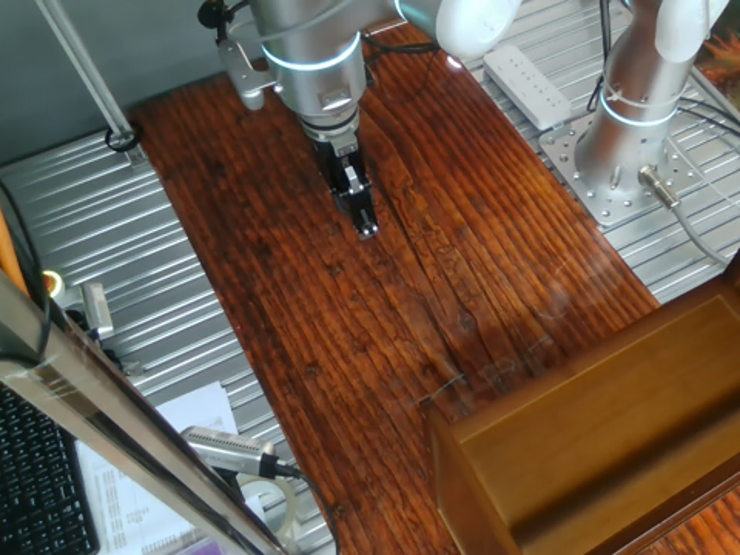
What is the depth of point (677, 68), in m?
1.019
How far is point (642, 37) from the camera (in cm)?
98.4
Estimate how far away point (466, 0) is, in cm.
63.4
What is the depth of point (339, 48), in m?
0.707
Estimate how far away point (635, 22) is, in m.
0.979
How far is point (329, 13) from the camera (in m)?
0.665
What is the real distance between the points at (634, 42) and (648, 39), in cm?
2.9
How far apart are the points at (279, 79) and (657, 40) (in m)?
0.519
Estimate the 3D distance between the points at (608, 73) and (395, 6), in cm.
49.0
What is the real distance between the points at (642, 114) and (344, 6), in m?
0.570
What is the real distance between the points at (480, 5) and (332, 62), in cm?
16.9
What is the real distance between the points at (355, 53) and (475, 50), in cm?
14.3
